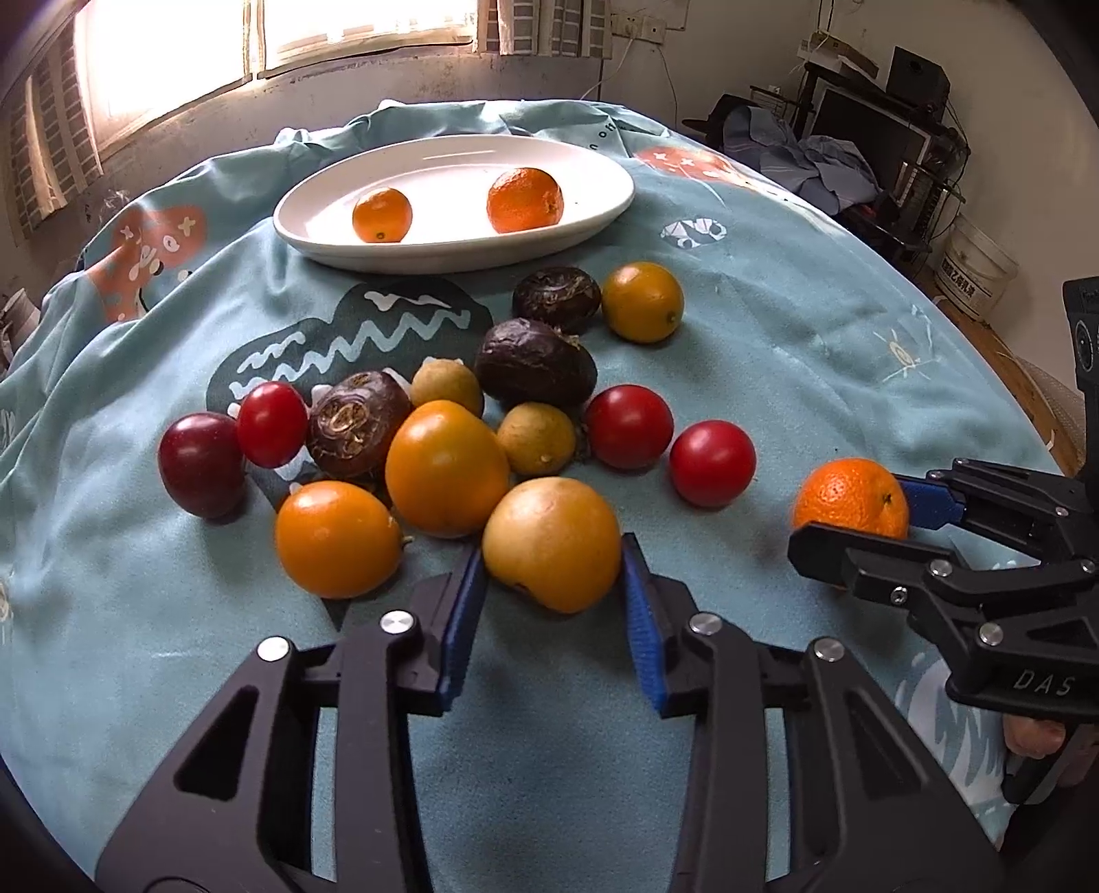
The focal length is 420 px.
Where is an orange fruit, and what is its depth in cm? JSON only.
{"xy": [448, 472], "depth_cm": 11.5}
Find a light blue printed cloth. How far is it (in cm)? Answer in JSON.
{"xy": [551, 780], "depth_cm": 8.7}
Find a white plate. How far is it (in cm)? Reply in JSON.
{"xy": [444, 175], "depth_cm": 30.9}
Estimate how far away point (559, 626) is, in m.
0.116
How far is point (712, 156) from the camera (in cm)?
39.1
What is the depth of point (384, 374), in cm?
14.6
